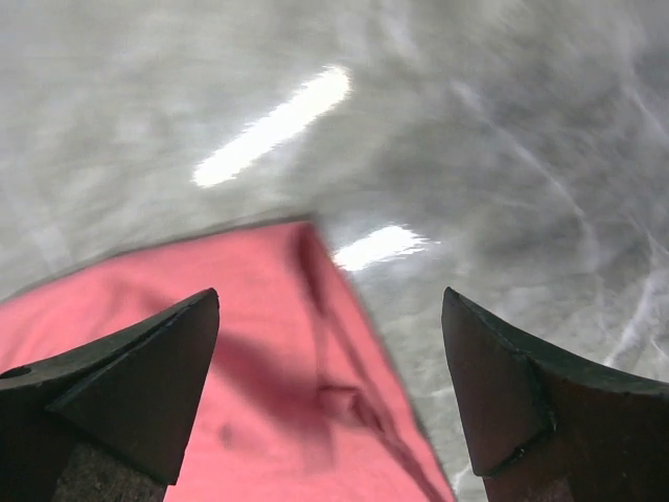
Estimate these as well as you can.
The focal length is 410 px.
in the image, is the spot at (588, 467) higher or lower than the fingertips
Lower.
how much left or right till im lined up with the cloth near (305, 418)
Left: 1.6 cm.
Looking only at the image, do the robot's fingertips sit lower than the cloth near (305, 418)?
No.
